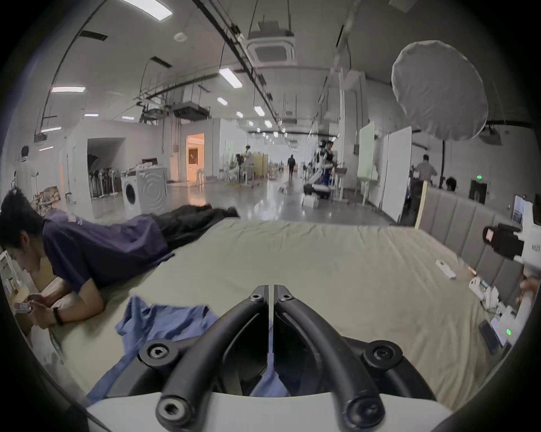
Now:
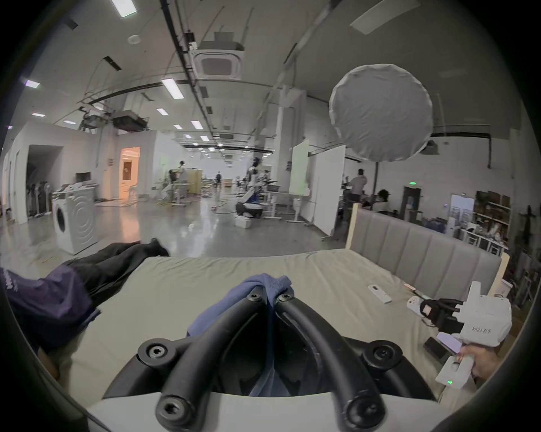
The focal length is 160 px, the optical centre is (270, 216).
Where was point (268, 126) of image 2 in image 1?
[331, 110]
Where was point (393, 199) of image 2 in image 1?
[461, 192]
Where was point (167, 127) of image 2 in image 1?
[229, 115]
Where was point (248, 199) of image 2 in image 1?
[316, 180]
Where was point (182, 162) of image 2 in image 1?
[248, 146]
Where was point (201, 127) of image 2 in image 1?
[264, 114]
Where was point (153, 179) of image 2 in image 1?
[220, 162]
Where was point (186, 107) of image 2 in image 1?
[246, 95]
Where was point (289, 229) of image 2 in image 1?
[357, 212]
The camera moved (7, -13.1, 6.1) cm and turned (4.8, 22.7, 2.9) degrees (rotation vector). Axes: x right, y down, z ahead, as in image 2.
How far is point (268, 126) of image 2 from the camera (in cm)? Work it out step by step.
Match in image 1: (331, 110)
Lens distortion: too large to triangulate
Estimated depth ≈ 668.9 cm
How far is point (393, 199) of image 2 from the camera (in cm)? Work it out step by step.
Match in image 1: (461, 192)
Lens distortion: too large to triangulate
Estimated depth ≈ 666.2 cm
